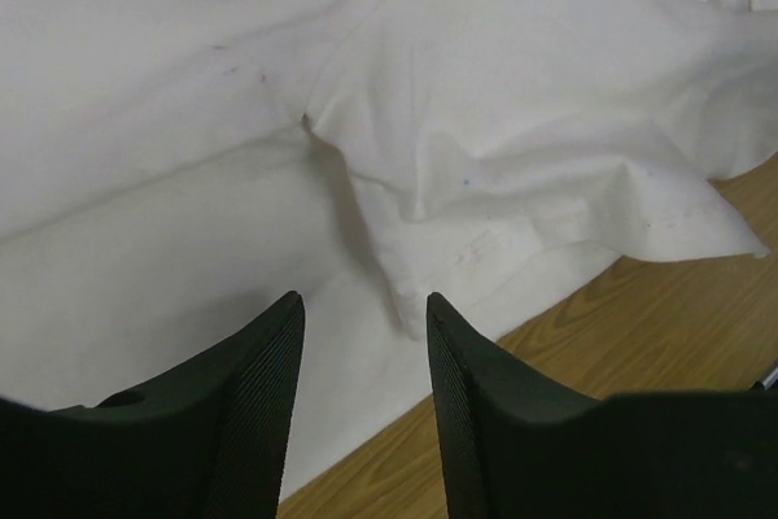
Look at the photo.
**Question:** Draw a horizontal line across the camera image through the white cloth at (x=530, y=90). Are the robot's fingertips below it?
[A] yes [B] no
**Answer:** [A]

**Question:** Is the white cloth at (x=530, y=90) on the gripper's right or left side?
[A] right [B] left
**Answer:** [A]

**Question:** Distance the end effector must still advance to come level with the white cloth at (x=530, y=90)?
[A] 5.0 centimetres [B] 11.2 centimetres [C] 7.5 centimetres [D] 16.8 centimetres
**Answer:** [C]

